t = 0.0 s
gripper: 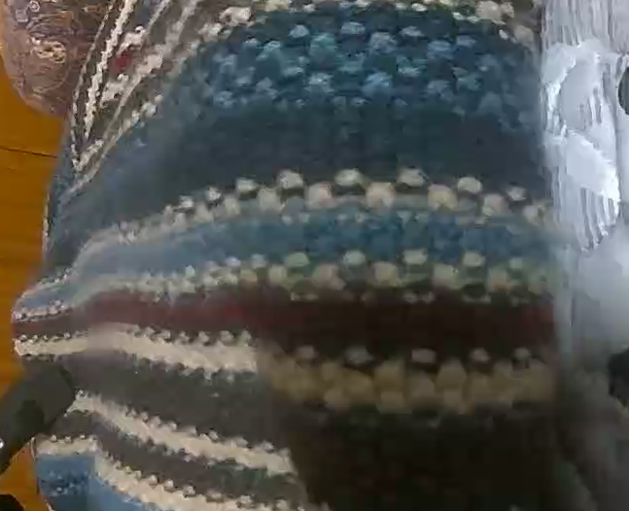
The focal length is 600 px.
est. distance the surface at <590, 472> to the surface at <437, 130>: 6.2cm
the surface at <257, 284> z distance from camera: 10.8cm
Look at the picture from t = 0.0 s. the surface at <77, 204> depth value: 21.7cm
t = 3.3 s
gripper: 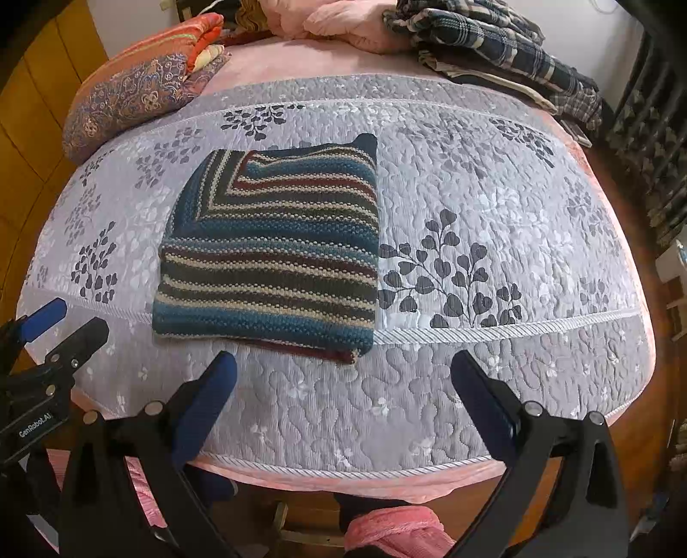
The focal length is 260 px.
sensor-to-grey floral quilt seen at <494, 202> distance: 34.4cm
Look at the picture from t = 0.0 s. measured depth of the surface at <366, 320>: 9.5cm
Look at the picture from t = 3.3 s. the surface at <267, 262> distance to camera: 24.4cm
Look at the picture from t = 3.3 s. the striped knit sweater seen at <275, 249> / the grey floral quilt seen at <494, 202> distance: 32.4cm
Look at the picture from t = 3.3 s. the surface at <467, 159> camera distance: 37.8cm
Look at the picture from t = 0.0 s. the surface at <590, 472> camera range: 8.7cm
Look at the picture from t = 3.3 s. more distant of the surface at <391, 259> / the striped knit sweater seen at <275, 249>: the surface at <391, 259>
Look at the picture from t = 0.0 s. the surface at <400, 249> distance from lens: 9.2cm
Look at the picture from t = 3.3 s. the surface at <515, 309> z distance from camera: 27.6cm
